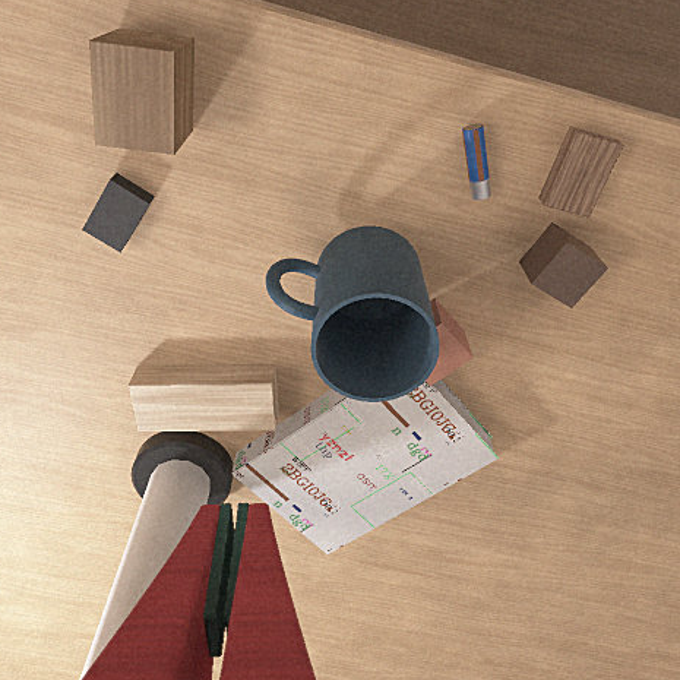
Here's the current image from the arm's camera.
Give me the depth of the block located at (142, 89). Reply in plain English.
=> It's 38.0 cm away.
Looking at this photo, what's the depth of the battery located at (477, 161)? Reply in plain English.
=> 44.8 cm from the camera.
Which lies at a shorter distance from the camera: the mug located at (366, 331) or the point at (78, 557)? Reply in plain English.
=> The mug located at (366, 331) is closer to the camera.
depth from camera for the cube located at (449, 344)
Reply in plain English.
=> About 49.5 cm from the camera.
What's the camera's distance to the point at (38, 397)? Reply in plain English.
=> It's 57.0 cm away.
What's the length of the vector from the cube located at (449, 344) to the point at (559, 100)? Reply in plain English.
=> Close to 18.4 cm.
